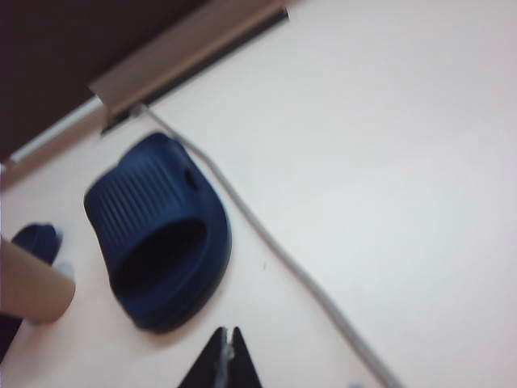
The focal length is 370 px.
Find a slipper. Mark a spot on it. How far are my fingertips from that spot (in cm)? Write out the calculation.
Where the fingertips would meet: at (228, 335), depth ≈ 9.6 cm
Slipper: at (157, 216), depth ≈ 29.9 cm
Ahead = object depth - fingertip depth = 29.9 - 9.6 = 20.3 cm
Right of the fingertips ≈ -7.7 cm
Down from the fingertips ≈ -1.8 cm
Straight-line distance = √(ahead² + right² + down²) = √(20.3² + (-7.7)² + (-1.8)²) = 21.8 cm
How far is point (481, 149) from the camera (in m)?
0.243
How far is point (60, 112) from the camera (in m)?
0.738
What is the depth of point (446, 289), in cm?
20.2
